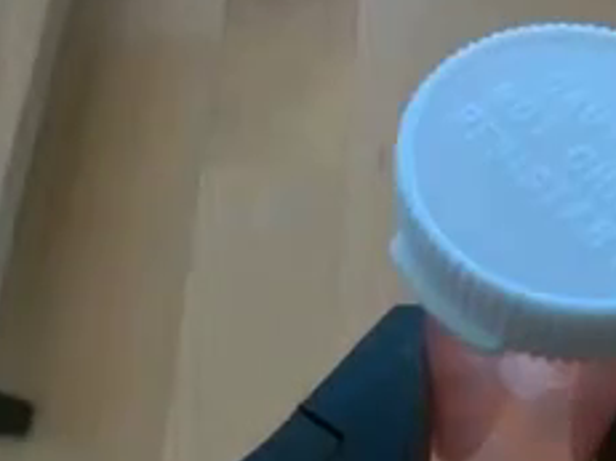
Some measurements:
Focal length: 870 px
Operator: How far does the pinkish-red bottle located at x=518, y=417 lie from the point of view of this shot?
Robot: 8.1 centimetres
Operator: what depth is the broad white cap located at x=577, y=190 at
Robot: 6.6 centimetres
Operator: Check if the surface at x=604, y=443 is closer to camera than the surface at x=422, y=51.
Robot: yes
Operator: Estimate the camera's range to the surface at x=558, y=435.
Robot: 8.5 centimetres
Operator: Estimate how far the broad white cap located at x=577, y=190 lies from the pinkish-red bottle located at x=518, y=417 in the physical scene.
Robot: 2.6 centimetres
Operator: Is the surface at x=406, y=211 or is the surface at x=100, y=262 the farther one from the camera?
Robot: the surface at x=100, y=262
